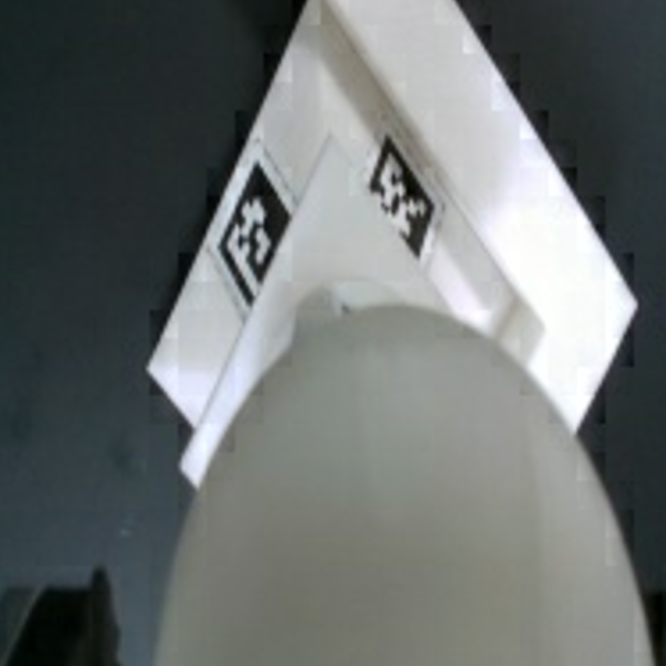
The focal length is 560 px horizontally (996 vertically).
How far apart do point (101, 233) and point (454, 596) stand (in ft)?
0.488

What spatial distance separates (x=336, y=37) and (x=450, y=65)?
0.110ft

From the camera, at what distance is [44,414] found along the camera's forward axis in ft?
0.619

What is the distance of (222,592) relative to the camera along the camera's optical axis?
7.1 cm

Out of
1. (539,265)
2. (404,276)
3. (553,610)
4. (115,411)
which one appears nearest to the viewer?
(553,610)

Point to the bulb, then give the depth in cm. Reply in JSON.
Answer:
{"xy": [386, 511], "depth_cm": 7.1}

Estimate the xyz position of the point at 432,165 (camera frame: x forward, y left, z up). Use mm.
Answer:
(162, -29, 27)

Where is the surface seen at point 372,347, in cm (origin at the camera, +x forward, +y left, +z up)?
(7.7, -0.5, -0.1)

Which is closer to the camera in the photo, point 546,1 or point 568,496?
point 568,496

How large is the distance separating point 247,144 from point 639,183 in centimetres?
13.1

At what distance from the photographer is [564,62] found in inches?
7.28

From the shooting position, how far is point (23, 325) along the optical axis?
184 millimetres

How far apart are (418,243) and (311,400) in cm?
10.4

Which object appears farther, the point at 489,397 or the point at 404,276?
the point at 404,276

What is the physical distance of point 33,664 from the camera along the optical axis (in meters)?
0.071

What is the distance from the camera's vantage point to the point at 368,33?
0.150 metres

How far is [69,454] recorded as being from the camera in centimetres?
19.1

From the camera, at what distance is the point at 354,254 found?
124 millimetres
